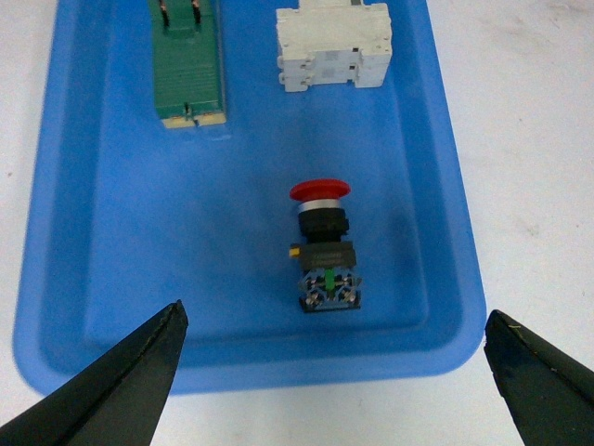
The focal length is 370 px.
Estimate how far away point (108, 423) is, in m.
0.067
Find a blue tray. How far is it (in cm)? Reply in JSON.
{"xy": [151, 216], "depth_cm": 25.0}
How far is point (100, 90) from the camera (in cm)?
26.8
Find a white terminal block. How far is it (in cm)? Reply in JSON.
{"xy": [332, 41], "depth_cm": 24.3}
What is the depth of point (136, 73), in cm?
27.9
